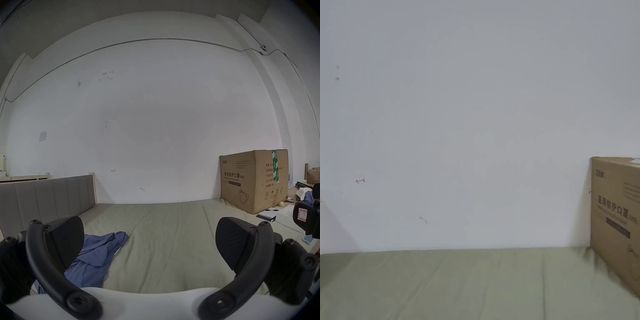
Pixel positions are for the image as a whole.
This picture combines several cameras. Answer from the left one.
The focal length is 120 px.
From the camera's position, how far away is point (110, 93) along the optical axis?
1.350m

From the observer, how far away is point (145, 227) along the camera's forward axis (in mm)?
715

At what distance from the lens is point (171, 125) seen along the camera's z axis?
133.1cm

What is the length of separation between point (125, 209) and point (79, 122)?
1.285m

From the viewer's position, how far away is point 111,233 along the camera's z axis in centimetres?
55.2

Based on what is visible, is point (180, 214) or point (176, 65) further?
point (176, 65)

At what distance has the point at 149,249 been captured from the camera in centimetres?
47.2

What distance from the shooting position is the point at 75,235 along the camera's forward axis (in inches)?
2.35

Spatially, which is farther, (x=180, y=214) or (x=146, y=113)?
(x=146, y=113)

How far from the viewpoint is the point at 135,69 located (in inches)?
53.96

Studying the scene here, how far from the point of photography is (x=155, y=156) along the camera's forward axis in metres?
1.315

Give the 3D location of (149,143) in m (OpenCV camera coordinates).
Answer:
(-0.115, -0.189, 1.321)

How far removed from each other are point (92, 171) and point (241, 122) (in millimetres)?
2050

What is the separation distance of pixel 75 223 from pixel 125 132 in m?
1.358

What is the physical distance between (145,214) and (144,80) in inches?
63.45

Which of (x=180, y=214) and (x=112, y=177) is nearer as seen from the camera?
(x=180, y=214)

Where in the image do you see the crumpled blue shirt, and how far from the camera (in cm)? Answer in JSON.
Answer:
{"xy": [100, 254], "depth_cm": 36.5}

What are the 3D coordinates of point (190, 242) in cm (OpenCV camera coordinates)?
(17.0, 43.1, 51.8)
